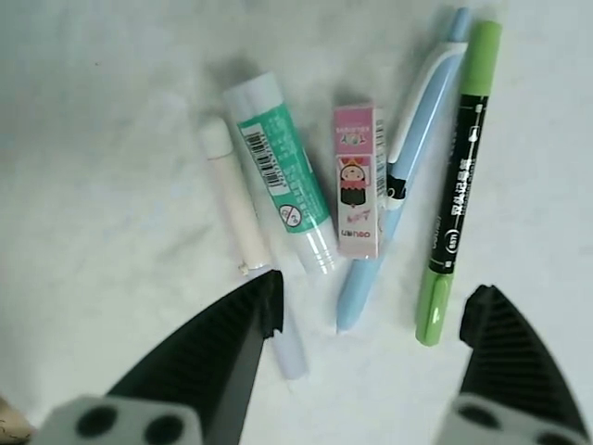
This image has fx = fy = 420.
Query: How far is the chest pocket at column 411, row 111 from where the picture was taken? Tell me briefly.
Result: I don't see any chest pocket in this image.
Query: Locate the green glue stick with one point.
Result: column 283, row 176
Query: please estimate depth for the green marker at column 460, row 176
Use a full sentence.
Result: Along the camera's viewing axis, the green marker at column 460, row 176 is 16.7 cm out.
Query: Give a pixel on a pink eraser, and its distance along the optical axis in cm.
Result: column 359, row 182, 15.4 cm
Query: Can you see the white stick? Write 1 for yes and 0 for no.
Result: 1
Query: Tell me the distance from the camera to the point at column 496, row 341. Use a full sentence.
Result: From the viewpoint of this photo, the point at column 496, row 341 is 9.9 cm away.
